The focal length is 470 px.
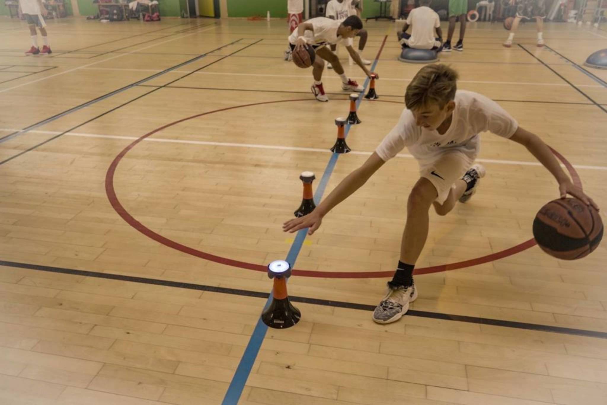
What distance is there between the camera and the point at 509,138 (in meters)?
2.55

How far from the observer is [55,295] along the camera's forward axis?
9.51 feet

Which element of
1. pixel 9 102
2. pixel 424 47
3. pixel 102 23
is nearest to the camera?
pixel 9 102

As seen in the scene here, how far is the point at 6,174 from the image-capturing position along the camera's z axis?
4.63 metres

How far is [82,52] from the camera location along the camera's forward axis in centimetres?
1130

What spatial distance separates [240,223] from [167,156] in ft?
5.82

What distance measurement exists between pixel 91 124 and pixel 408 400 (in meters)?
5.45

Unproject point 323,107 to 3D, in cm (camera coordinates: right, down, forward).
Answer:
(29, -136, 673)

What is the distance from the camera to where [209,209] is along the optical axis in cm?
394

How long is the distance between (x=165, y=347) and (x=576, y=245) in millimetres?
2237

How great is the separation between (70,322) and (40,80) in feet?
24.2

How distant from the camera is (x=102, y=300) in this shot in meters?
2.84

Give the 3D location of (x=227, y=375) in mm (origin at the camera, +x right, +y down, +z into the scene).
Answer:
(-373, 850, 2301)

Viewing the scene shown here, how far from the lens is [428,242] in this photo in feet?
11.2

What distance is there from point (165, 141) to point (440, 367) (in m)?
4.19

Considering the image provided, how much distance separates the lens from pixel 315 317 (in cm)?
268

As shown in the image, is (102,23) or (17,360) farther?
(102,23)

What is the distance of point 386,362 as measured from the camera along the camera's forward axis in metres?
2.36

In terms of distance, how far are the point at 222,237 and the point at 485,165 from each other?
9.22 ft

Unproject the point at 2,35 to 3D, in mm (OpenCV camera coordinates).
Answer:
(-9318, -5174, 14500)

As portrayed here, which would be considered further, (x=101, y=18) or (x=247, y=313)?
(x=101, y=18)

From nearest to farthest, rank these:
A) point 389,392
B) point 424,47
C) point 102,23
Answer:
1. point 389,392
2. point 424,47
3. point 102,23

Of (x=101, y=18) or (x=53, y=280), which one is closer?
(x=53, y=280)
